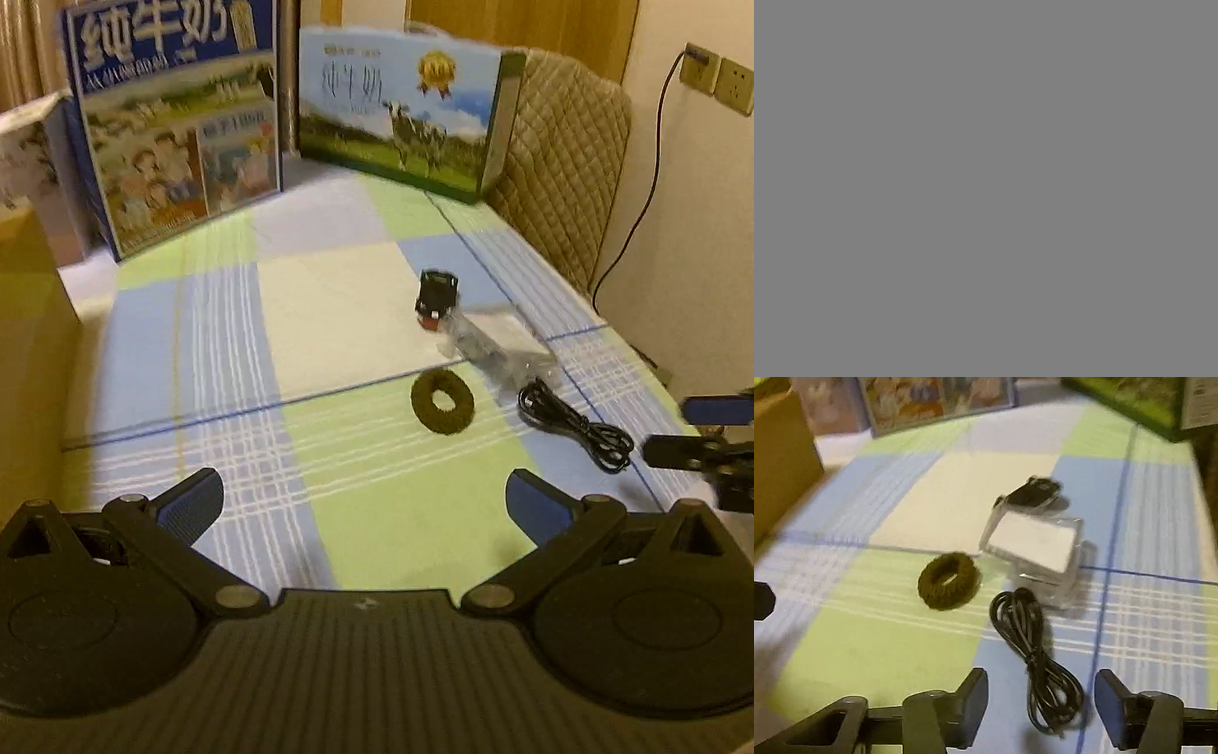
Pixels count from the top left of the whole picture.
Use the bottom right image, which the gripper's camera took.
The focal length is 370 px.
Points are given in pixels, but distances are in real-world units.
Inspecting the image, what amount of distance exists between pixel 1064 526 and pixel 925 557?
119 mm

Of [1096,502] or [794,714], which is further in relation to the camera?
[1096,502]

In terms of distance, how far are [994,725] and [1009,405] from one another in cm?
45.5

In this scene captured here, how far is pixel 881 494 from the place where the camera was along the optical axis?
1.324 feet

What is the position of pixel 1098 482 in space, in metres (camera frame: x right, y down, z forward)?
(0.109, -0.083, 0.351)

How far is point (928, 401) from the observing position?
501mm

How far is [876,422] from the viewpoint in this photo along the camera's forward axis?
1.681 feet

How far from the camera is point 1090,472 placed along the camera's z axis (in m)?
0.36

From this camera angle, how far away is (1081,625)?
236mm

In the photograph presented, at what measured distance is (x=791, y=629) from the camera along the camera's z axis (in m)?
0.28

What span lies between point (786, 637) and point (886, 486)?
0.21 meters

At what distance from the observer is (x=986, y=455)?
0.43m

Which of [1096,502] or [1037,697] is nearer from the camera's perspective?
[1037,697]

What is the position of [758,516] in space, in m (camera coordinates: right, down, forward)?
(-0.273, -0.060, 0.384)

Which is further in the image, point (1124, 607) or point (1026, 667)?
point (1124, 607)

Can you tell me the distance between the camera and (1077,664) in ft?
0.71

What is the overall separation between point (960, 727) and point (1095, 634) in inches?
6.22

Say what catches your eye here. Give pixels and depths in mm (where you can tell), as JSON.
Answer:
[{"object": "clear plastic case", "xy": [1041, 551]}, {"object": "small black clip", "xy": [1034, 490], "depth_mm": 322}, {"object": "dark ring", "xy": [948, 588]}, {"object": "coiled black cable", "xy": [1035, 657]}]
